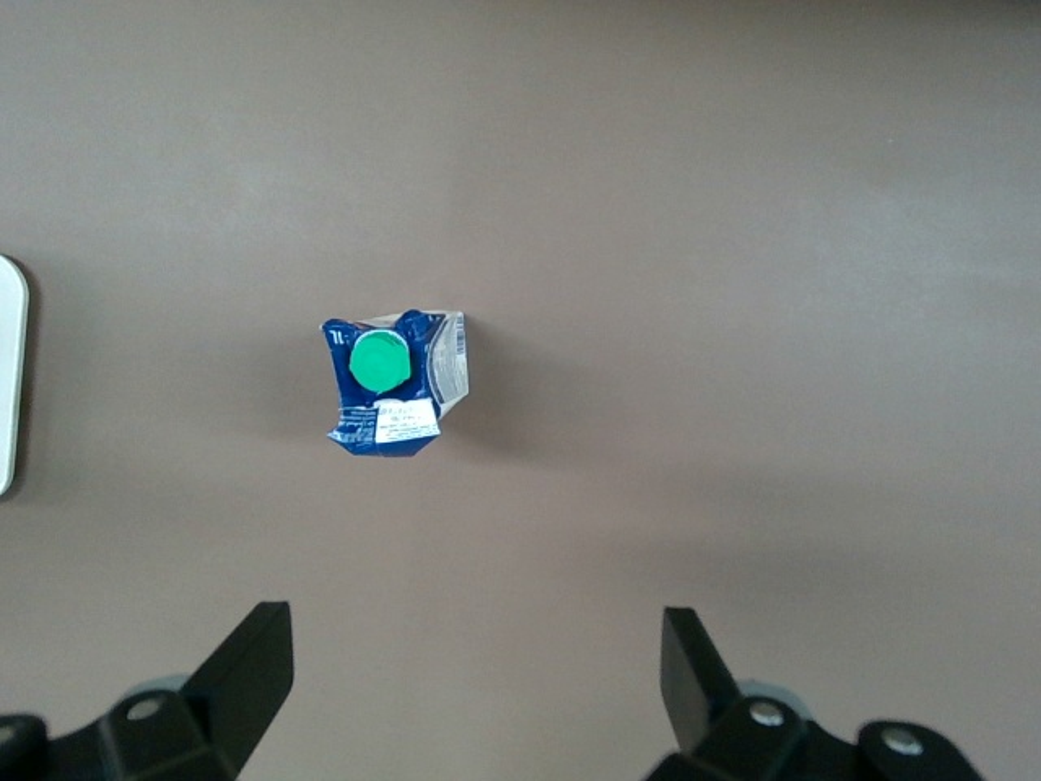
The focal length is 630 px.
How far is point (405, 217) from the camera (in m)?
0.52
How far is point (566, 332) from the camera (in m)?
0.54
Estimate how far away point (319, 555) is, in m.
0.56
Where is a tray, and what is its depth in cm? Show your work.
Pixel: (10, 375)
Opposite edges: (14, 262), (14, 479)
Size in pixels = 479 - 262 = 217 px
Physical size ~ 18.9 cm
Depth = focal length * physical size / size in pixels = 630 * 18.9 / 217 = 54.9 cm
